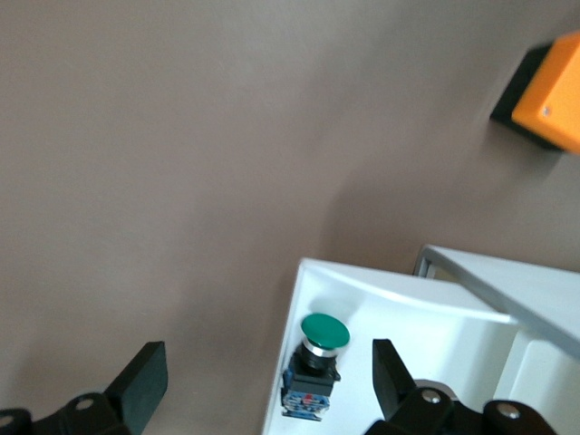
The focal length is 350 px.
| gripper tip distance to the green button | 0.097 meters |
